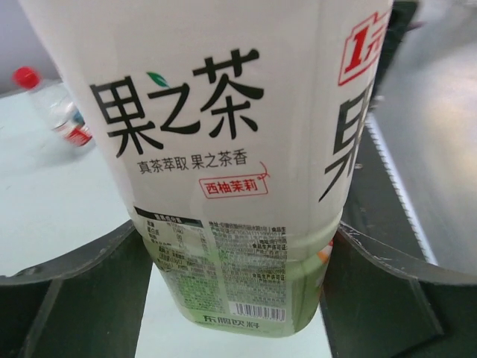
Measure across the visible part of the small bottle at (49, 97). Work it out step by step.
Real size ~ 15.2 cm
Edge pixels: (26, 66), (84, 144)
Size in the image = sqrt((84 - 26)**2 + (144 - 66)**2) = 97 px
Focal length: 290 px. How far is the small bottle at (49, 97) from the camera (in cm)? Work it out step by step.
Distance = focal length * real size / size in the image = 290 * 15.2 / 97 = 45.4 cm
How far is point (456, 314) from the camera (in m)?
0.05
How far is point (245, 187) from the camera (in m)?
0.08
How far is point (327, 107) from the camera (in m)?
0.07
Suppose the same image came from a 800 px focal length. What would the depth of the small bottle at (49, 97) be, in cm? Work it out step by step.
Distance = focal length * real size / size in the image = 800 * 15.2 / 97 = 125.4 cm
